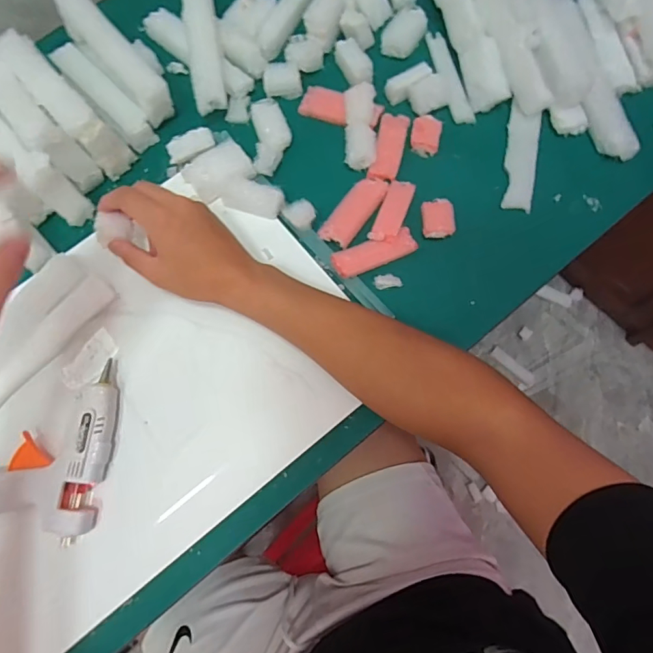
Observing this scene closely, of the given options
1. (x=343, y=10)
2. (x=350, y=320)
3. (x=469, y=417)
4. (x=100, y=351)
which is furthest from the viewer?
(x=343, y=10)

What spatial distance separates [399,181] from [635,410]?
92.0 cm

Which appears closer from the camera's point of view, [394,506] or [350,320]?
[350,320]

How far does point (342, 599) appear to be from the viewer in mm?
502

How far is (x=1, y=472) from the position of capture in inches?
15.31

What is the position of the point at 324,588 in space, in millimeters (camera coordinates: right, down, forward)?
(-2, 295, 531)

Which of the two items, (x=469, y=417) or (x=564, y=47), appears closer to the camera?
(x=469, y=417)

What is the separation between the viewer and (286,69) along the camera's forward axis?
48.8 centimetres

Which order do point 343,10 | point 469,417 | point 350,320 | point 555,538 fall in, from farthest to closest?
point 343,10, point 350,320, point 469,417, point 555,538

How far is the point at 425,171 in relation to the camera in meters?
0.47

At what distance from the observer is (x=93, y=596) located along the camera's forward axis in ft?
1.24

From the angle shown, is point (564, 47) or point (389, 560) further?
point (389, 560)

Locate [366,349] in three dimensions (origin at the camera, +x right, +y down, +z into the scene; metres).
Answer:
(0.031, 0.018, 0.370)

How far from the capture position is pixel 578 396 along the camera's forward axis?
1.09 metres

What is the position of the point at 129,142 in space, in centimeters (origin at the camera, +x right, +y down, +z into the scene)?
(-20.4, -19.0, 48.9)

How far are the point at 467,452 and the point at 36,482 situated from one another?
0.34m

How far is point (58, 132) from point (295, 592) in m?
0.54

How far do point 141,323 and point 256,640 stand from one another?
352 mm

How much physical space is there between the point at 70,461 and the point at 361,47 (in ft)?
1.57

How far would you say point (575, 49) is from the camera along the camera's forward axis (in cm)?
44.5

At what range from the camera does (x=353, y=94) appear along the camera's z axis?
0.46 metres

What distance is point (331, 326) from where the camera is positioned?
0.38m
